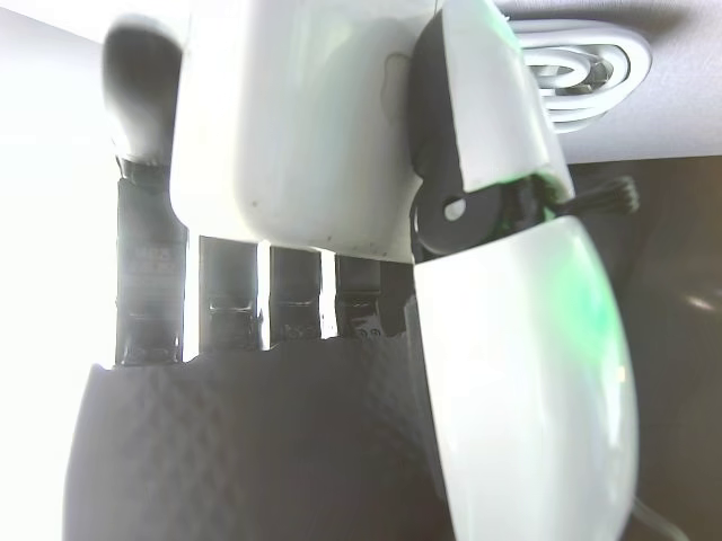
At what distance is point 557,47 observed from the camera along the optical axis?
180 mm

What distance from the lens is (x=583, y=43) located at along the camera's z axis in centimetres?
17.8

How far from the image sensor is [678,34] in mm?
204
